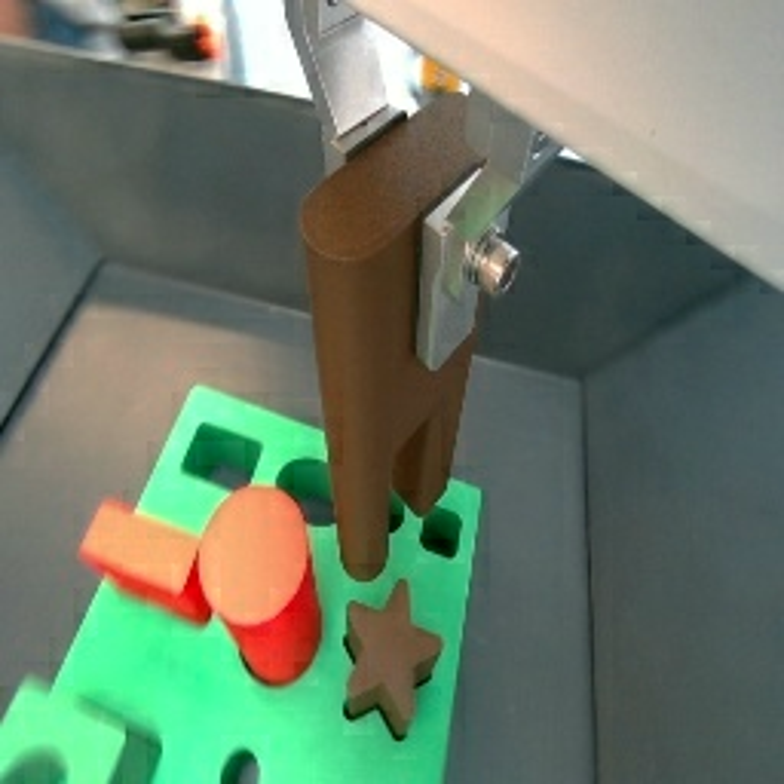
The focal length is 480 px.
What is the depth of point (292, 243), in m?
0.438
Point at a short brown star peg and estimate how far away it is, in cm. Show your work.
Location: (390, 653)
Opposite edges: (356, 661), (433, 661)
Size in the image = 433 - 356 = 77 px
True size ~ 4.1 cm
Depth = focal length * true size / size in the image = 480 * 4.1 / 77 = 25.6 cm
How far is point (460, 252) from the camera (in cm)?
12.0
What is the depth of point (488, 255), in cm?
11.9
